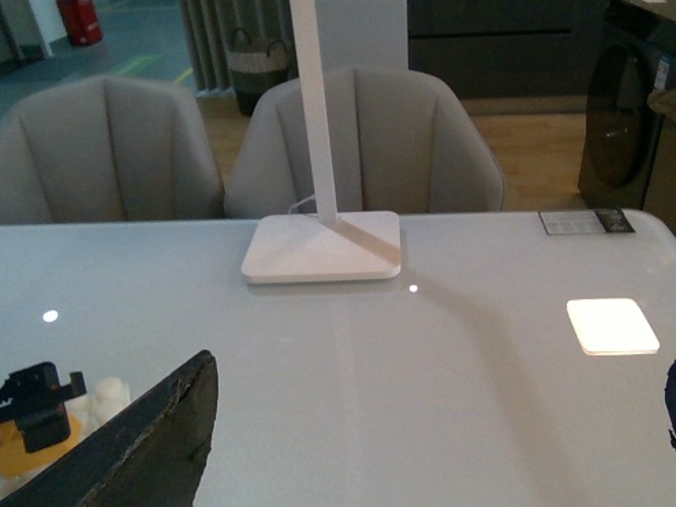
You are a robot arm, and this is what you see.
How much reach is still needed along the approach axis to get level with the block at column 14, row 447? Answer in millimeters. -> 182
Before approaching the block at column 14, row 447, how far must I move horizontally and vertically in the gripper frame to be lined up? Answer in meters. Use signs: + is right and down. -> (-0.277, 0.239)
